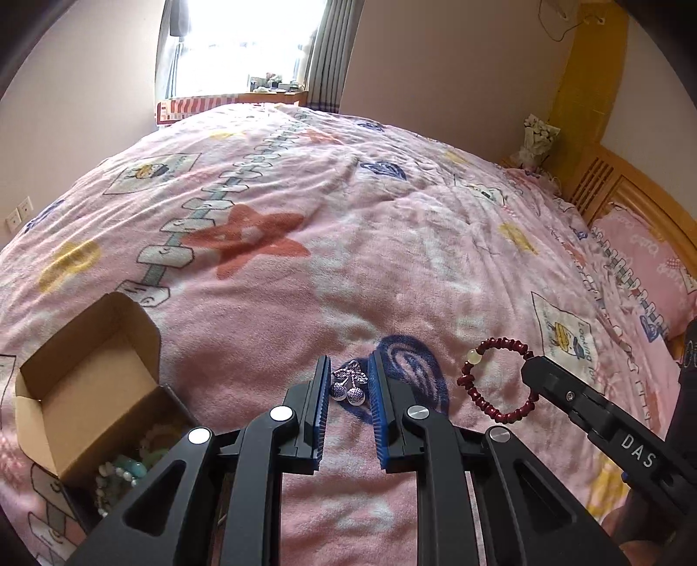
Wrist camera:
**Report the depth value at the pink blanket at [392, 244]. (in centimetres) Tell me briefly.**
About 38.8 cm.

**The silver cherry brooch at [349, 384] — depth? (in centimetres) Tell me briefly.**
23.3 cm from the camera.

**Distance from the silver cherry brooch at [349, 384] to the spot at [419, 161]? (in centimetres) Tell me briefly.**
Close to 78.2 cm.

**Does the camera see the spot at [421, 454] from a shorter distance than the spot at [324, 467]? Yes or no?**
yes

**Please compute the straight-line distance between the spot at [421, 454] and the pink blanket at [392, 244]. (in centimetres) Tell me briefly.**
Around 35.1 cm.

**the depth at the spot at [314, 191]? (in centimetres) Tell me briefly.**
Around 44.8 cm.

**Estimate the real-world distance between the spot at [324, 467] and the spot at [367, 166]. (in centimetres) Tell me briefly.**
It's about 63.2 cm.

